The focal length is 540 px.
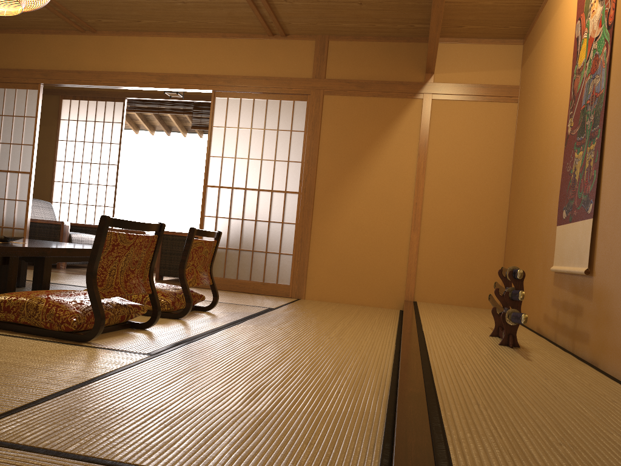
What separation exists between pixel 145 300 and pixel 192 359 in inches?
44.1

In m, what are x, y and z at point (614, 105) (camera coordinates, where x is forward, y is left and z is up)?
(2.40, -1.35, 0.61)

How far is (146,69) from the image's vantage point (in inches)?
213

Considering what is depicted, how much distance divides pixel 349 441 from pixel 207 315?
2183 millimetres

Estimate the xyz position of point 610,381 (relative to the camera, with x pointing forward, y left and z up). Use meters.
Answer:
(2.02, -1.13, -0.52)

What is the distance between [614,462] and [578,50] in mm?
2562

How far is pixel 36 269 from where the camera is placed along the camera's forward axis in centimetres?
313

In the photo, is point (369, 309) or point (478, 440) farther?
point (369, 309)

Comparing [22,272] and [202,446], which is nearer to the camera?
[202,446]

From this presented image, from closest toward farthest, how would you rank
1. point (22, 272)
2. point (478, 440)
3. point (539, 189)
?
point (478, 440) < point (539, 189) < point (22, 272)

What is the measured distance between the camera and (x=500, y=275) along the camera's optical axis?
297 cm

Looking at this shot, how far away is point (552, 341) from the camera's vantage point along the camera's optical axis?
2.98 meters

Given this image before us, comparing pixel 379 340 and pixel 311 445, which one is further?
pixel 379 340

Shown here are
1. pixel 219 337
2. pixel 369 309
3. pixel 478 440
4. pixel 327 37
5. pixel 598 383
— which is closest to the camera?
pixel 478 440

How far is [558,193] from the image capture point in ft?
10.4

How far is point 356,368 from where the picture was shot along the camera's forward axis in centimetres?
228

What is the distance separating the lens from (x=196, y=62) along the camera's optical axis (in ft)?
17.4

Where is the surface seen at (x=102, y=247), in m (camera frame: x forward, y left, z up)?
(2.29, 0.88, -0.01)

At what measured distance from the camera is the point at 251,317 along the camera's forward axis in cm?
355

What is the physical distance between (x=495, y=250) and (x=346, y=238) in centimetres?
133

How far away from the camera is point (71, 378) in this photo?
1.73 metres

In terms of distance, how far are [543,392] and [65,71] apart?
5516 mm

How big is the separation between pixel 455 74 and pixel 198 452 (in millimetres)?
4438
